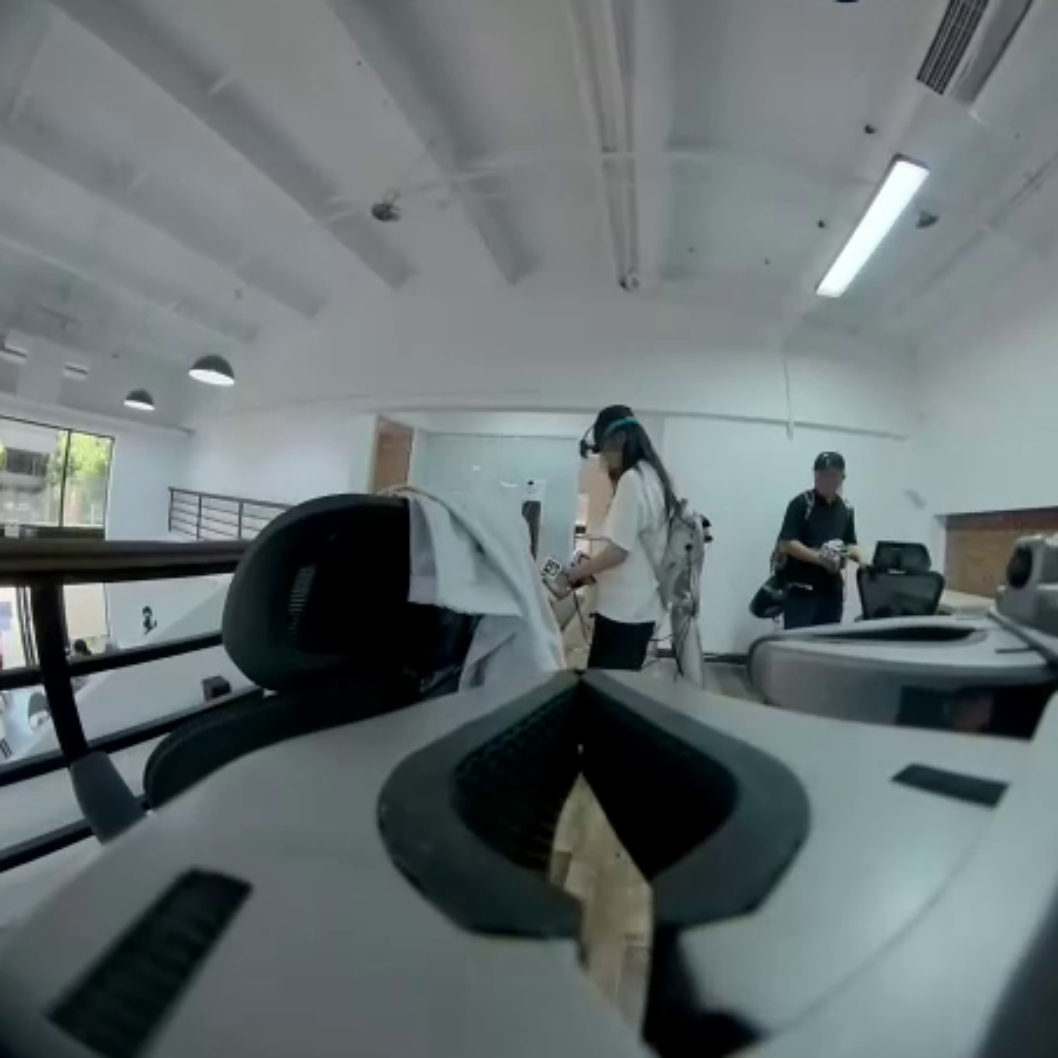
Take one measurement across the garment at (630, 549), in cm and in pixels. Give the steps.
True span: about 60.1 cm
Opposite edges: (626, 622), (636, 465)
Apparent span = sqrt((636 - 626)^2 + (622 - 465)^2) = 157 px
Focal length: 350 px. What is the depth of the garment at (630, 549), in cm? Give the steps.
Depth = focal length * true span / apparent span = 350 * 60.1 / 157 = 134.0 cm
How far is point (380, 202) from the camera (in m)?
1.585
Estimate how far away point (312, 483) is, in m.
3.966
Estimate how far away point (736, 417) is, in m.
2.951
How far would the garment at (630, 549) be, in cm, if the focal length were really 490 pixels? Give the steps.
Depth = focal length * true span / apparent span = 490 * 60.1 / 157 = 187.6 cm
